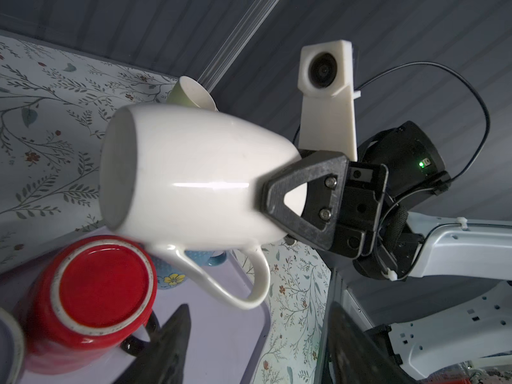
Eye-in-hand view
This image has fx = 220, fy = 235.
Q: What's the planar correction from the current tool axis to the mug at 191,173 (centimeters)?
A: left by 2.7 / up by 5.5
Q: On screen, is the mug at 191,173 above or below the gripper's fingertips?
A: above
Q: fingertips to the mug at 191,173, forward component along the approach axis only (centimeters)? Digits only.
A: 2.1
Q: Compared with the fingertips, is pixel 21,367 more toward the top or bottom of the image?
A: bottom
